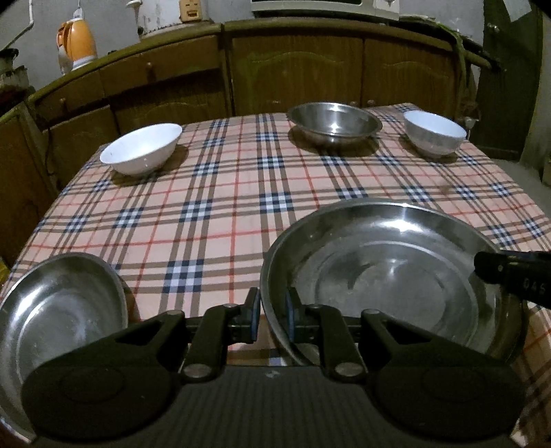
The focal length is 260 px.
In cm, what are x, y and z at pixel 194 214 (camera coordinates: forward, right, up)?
(30.7, -9.9, 2.6)

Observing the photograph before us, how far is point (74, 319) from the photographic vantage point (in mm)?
196

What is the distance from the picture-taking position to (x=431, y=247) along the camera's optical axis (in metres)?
0.216

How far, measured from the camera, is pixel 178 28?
588 mm

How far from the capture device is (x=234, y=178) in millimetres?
358

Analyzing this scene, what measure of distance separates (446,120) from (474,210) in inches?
9.05

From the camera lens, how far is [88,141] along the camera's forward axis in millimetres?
669

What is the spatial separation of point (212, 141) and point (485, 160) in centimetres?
56.6

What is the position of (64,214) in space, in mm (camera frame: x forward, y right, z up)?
(318, -347, 34)

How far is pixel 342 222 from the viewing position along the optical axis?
230 millimetres

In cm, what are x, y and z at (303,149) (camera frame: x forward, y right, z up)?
(41.4, 4.9, 14.4)

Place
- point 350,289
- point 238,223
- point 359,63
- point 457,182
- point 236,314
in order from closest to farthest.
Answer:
point 236,314 → point 350,289 → point 238,223 → point 457,182 → point 359,63

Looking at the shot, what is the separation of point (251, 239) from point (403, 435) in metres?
0.244

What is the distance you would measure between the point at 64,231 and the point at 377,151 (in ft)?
1.742

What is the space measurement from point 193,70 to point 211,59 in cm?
5.9

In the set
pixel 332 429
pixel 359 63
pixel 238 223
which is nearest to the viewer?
pixel 332 429

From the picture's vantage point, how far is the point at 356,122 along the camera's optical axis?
0.442 metres

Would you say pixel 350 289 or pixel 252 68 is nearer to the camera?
pixel 350 289

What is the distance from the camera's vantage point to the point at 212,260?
0.836ft

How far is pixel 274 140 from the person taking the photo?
0.445 metres

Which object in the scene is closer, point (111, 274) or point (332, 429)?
point (332, 429)

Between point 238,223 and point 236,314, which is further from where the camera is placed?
point 238,223

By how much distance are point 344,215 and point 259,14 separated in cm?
78.6
